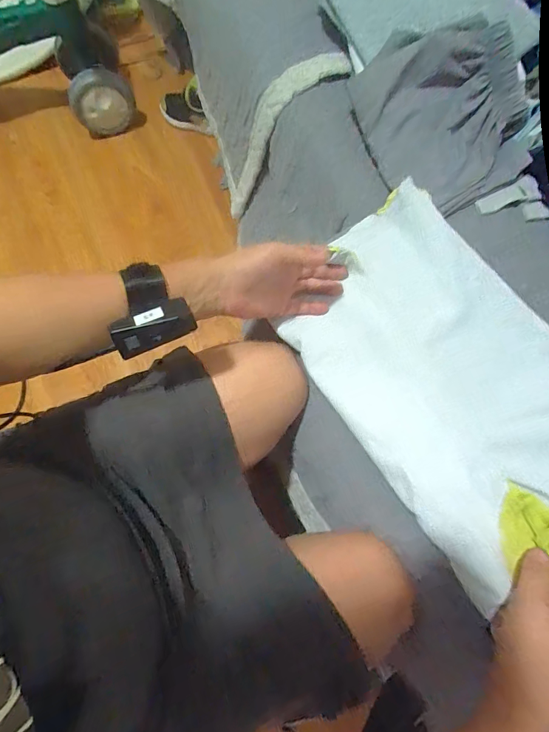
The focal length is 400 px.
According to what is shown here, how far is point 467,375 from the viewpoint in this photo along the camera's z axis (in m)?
0.443

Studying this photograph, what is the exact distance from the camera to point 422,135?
20.36 inches

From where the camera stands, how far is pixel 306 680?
359 millimetres

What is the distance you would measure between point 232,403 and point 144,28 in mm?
1330

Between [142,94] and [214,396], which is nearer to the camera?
[214,396]

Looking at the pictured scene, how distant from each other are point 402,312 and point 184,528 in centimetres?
33.3

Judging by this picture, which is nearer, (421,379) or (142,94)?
(421,379)

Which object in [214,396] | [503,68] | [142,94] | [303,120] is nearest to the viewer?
[214,396]

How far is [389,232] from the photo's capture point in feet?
1.594

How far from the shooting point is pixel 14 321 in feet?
1.032

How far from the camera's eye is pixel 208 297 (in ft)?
1.273

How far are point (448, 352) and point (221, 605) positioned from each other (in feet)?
1.152

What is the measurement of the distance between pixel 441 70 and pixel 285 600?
2.037 feet

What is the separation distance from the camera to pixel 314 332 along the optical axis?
45.7cm

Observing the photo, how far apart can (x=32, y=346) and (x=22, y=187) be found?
3.404 ft

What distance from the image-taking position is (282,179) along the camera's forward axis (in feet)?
2.253

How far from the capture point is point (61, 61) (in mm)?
1132

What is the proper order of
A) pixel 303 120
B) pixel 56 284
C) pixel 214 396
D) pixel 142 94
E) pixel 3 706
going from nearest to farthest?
pixel 3 706 < pixel 56 284 < pixel 214 396 < pixel 303 120 < pixel 142 94

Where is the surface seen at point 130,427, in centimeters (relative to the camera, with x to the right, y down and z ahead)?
(-14.7, 6.3, 40.8)

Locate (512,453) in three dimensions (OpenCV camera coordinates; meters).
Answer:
(0.247, 0.090, 0.412)

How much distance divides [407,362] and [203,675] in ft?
1.178

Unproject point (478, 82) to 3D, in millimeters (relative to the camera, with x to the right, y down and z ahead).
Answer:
(247, -344, 483)

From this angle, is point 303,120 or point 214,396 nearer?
point 214,396
